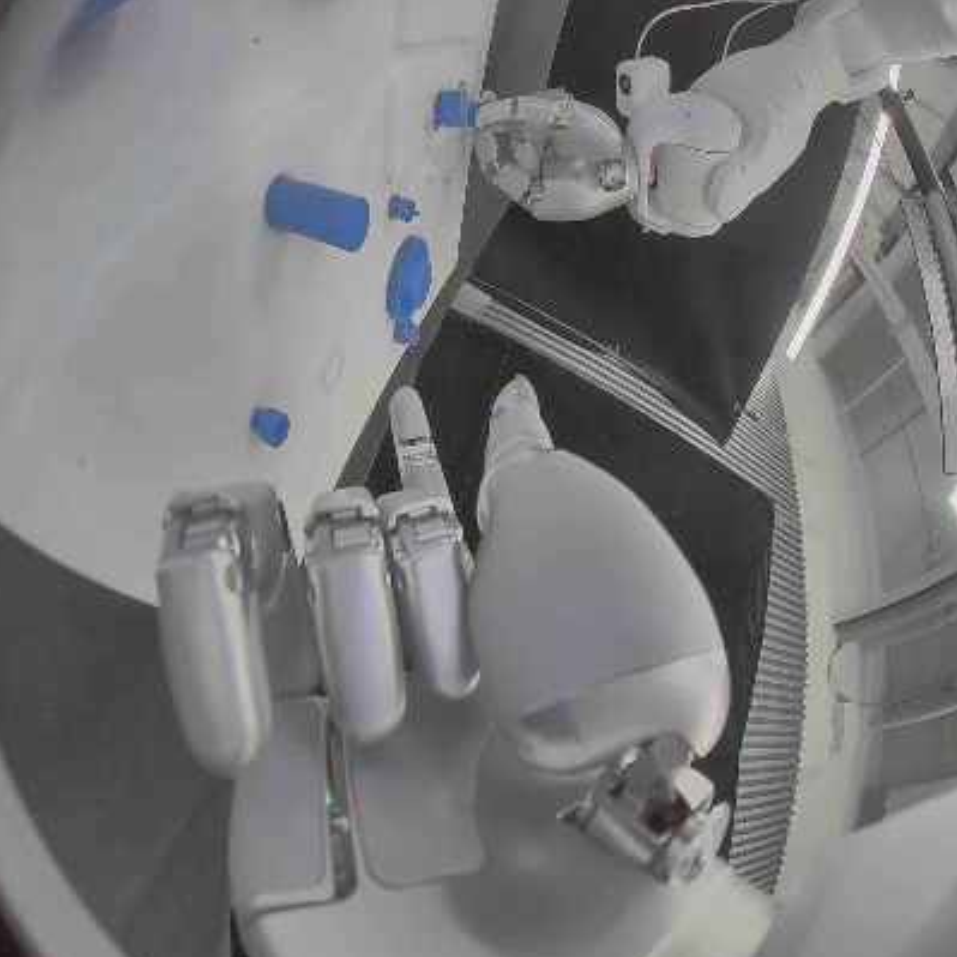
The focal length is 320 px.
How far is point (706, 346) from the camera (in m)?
1.095
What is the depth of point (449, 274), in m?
0.403
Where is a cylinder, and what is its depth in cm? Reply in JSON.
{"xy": [336, 219], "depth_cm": 9.2}
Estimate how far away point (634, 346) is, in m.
1.187
